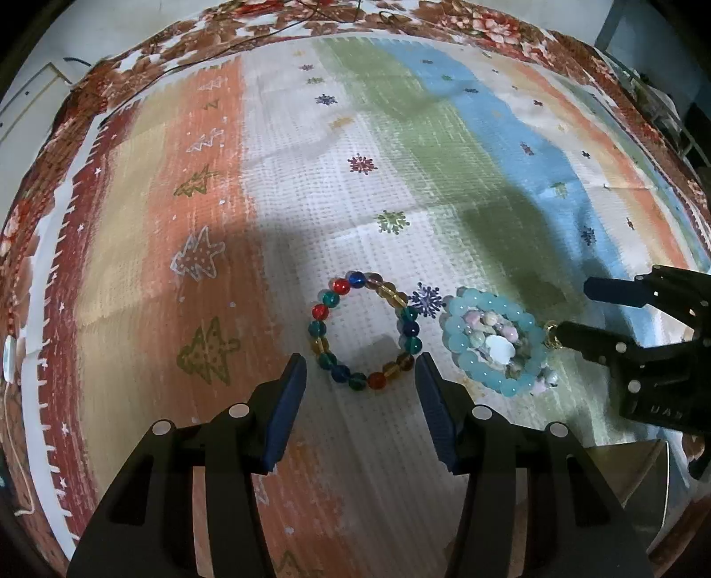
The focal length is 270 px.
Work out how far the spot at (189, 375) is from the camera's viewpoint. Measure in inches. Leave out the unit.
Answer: 5.2
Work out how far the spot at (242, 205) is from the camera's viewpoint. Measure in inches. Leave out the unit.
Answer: 6.9
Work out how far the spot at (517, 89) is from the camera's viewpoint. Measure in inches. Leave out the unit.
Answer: 12.0
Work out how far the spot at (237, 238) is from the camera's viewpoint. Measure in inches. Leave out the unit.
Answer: 6.5
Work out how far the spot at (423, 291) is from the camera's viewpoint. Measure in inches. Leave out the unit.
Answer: 6.4
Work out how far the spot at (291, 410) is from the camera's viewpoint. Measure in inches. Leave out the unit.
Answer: 3.7
